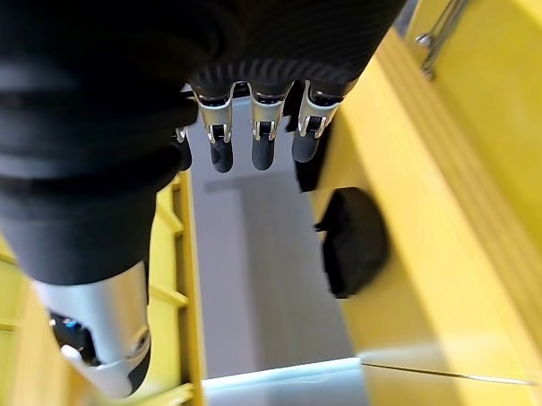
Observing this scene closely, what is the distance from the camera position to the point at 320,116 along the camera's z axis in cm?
13.9

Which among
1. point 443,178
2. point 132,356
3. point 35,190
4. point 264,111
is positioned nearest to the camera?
point 35,190

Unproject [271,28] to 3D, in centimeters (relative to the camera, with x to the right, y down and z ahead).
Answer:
(0.0, -3.9, 6.5)

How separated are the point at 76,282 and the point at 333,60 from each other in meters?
0.084

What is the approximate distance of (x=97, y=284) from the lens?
0.061 m

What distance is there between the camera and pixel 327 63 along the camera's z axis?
78mm

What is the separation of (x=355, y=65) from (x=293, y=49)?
0.072 feet

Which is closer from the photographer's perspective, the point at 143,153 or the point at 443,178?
the point at 143,153

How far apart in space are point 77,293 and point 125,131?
39 millimetres

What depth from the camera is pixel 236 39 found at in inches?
2.43

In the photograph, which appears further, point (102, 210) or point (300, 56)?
point (300, 56)

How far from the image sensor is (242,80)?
0.262 ft

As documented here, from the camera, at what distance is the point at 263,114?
5.79 inches

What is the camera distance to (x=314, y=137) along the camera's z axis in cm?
15.9

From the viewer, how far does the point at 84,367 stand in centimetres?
6.9

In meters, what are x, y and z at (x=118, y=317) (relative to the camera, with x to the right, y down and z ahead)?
(-0.038, 0.028, 0.067)

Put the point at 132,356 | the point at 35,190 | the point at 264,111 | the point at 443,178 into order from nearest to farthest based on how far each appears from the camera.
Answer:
the point at 35,190 < the point at 132,356 < the point at 264,111 < the point at 443,178

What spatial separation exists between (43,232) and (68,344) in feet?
0.104

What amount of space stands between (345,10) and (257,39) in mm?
20

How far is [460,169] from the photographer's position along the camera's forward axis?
0.252 metres

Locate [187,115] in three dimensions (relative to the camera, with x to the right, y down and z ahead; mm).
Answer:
(-19, -19, 62)

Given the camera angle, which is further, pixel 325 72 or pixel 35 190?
pixel 325 72
